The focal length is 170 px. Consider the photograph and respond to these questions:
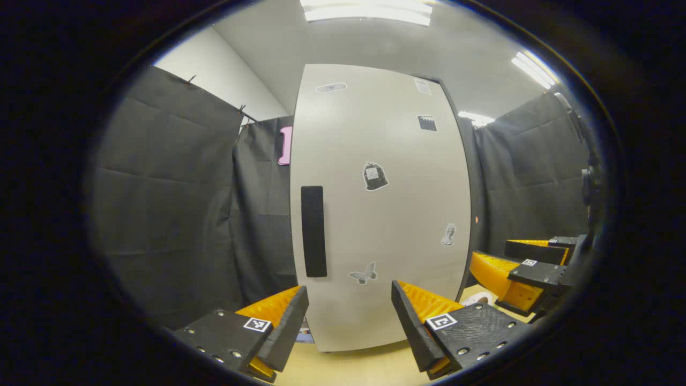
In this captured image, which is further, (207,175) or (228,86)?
(228,86)

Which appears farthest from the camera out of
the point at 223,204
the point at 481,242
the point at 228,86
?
the point at 228,86

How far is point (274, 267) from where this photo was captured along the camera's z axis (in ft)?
2.961

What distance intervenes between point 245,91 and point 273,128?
1.140 meters

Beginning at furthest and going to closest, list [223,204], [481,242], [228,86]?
1. [228,86]
2. [223,204]
3. [481,242]

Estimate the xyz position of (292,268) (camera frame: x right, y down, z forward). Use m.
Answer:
(-0.302, 0.500, 0.902)

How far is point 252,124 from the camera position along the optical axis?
116.9cm

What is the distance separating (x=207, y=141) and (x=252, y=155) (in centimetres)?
37.5

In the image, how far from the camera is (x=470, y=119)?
111.8cm

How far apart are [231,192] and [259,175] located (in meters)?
0.243

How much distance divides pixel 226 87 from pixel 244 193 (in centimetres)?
144.6

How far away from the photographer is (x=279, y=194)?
40.35 inches

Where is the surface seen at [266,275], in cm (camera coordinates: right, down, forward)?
(-48.2, 57.6, 89.4)

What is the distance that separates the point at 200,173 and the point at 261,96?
6.130 feet

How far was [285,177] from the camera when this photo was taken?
106.1cm

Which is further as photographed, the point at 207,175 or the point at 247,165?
the point at 247,165

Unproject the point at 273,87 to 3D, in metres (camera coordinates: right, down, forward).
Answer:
(-1.101, -1.930, 2.050)

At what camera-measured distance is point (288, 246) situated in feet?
3.051

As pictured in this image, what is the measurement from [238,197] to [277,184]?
29.7 centimetres

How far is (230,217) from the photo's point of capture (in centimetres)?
93.7

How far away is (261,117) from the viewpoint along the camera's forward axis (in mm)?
1904

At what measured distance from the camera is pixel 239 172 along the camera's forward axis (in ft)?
3.329
